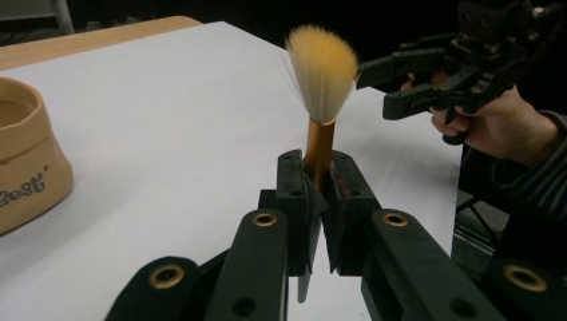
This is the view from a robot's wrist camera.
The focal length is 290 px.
[INFO] the makeup brush located at (322, 74) z distance from camera: 7.9 centimeters
[INFO] the surface at (147, 151) z distance from camera: 27.9 centimeters
[INFO] the surface at (189, 186) z distance from camera: 25.9 centimeters
[INFO] the surface at (474, 217) z distance from camera: 123.2 centimeters
[INFO] the surface at (154, 257) z distance from camera: 20.5 centimeters
[INFO] the surface at (15, 22) z distance from camera: 153.4 centimeters
[INFO] camera distance the surface at (16, 135) minus the surface at (341, 74): 8.9 centimeters
